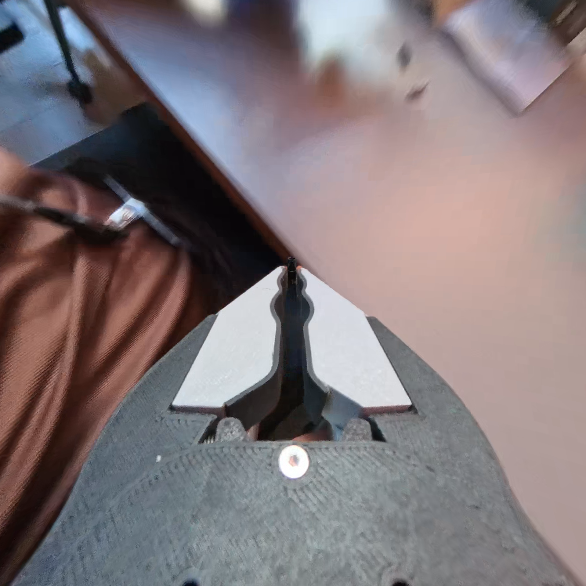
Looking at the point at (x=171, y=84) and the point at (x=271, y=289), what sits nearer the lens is the point at (x=271, y=289).
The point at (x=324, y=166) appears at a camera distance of 0.197 metres.
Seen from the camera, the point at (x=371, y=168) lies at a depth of 0.204 metres.
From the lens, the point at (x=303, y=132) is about 0.200 metres away.
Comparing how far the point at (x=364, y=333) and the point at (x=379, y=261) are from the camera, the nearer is the point at (x=364, y=333).
